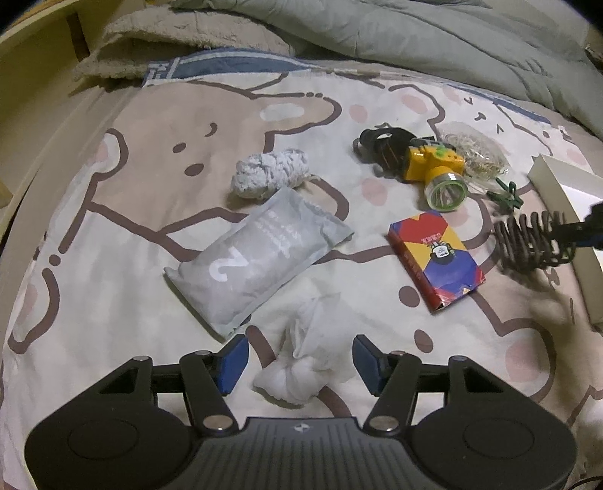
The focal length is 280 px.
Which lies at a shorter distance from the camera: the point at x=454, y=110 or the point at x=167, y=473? The point at x=167, y=473.
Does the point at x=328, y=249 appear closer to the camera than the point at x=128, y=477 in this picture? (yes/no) No.
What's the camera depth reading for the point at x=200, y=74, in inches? 15.7 inches.
